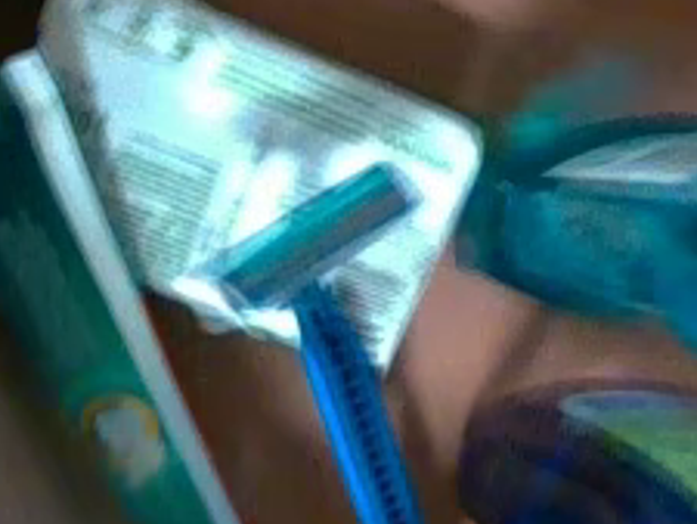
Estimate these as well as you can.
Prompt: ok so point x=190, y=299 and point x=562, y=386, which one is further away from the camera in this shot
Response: Measured from the camera, the farther of point x=190, y=299 and point x=562, y=386 is point x=562, y=386.

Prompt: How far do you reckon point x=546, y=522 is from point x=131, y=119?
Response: The 3D distance between point x=546, y=522 and point x=131, y=119 comes to 11.0 cm.

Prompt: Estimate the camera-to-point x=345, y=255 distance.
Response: Looking through the camera, point x=345, y=255 is about 18.4 cm away.

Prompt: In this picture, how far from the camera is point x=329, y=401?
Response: Along the camera's viewing axis, point x=329, y=401 is 19.9 cm out.

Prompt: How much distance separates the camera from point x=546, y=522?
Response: The camera sees point x=546, y=522 at a depth of 19.5 cm.

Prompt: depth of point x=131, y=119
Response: The camera sees point x=131, y=119 at a depth of 18.6 cm.

